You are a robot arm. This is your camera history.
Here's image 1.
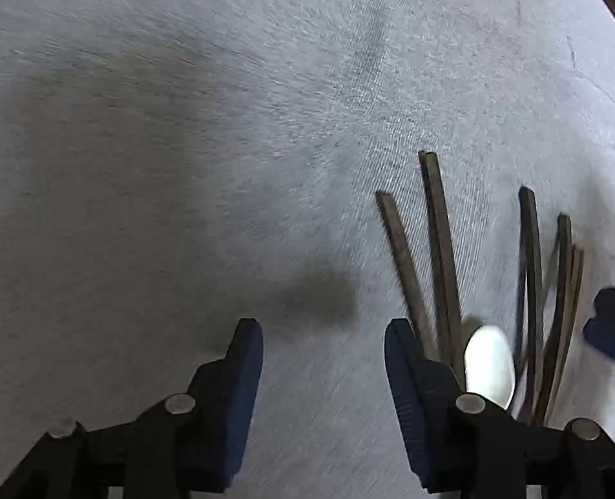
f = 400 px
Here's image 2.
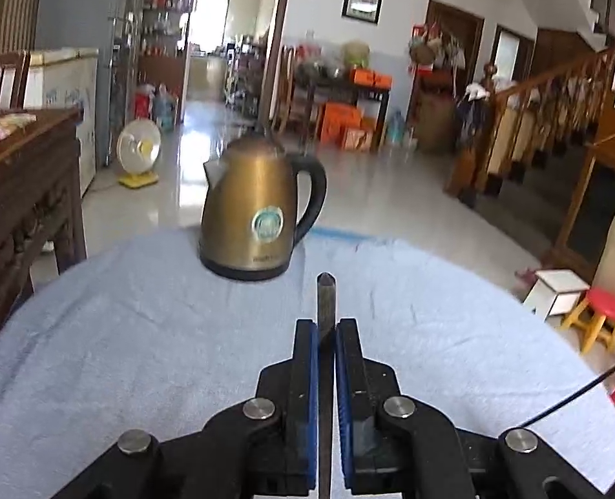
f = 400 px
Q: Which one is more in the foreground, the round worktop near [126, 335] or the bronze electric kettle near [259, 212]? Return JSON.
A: {"result": "round worktop"}
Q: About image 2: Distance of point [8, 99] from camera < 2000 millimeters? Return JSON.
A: {"result": true}
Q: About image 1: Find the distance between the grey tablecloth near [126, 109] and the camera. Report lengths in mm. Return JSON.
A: {"result_mm": 106}
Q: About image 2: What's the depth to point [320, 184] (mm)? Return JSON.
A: {"result_mm": 672}
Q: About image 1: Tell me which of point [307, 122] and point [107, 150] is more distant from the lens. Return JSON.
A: {"result": "point [307, 122]"}
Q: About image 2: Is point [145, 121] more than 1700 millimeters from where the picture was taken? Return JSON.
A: {"result": true}
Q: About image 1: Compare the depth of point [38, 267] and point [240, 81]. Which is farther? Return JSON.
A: {"result": "point [240, 81]"}
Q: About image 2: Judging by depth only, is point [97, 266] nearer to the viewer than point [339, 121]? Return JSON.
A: {"result": true}
